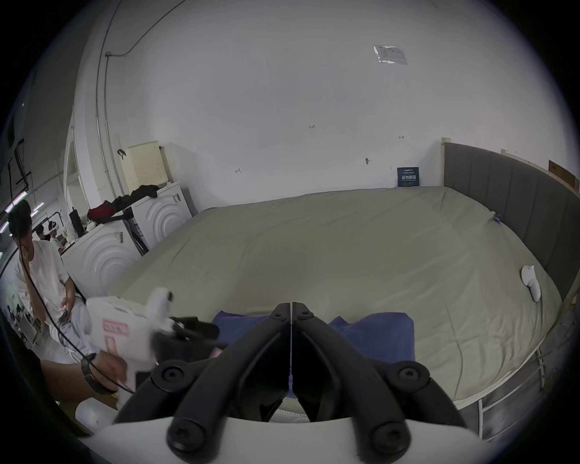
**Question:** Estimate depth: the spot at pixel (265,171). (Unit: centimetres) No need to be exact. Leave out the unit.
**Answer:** 124

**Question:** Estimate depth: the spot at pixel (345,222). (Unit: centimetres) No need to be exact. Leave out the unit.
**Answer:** 70

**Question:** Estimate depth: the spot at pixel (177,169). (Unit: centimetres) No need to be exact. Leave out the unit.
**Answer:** 141

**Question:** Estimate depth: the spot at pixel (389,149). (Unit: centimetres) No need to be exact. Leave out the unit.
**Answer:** 95

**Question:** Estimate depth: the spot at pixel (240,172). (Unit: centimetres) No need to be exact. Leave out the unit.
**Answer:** 129

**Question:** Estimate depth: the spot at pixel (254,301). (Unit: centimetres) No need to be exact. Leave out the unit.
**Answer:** 43

